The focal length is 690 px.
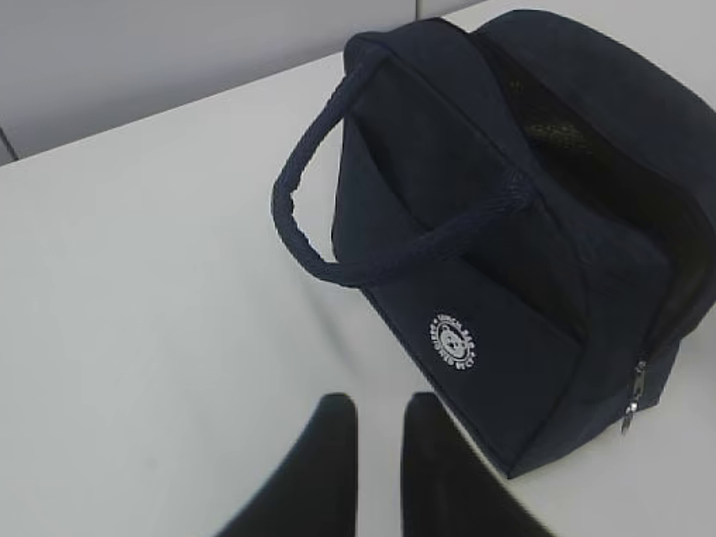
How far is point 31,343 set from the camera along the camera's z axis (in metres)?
0.482

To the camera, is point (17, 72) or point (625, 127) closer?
point (625, 127)

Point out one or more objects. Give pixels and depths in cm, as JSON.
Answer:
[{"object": "small white round logo", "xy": [454, 340], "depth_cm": 37.5}]

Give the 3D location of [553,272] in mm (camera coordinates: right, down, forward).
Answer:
(81, 2, 286)

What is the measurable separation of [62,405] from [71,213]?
16.8 cm

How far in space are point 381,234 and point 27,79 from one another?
14.16 inches

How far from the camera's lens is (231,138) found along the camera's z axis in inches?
23.50

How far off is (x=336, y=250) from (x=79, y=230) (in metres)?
0.206

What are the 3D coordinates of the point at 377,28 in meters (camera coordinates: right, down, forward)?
(0.019, -0.241, 0.697)

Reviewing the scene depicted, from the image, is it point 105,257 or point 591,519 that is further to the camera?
point 105,257

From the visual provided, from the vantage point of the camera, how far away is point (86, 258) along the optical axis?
0.523 meters

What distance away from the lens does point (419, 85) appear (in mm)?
317

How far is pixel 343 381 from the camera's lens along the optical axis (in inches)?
17.94

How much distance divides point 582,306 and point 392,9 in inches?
19.27

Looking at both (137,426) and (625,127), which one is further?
(137,426)

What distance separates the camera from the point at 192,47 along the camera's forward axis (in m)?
0.617

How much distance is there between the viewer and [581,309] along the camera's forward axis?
28.6cm

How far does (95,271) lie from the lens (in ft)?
1.695
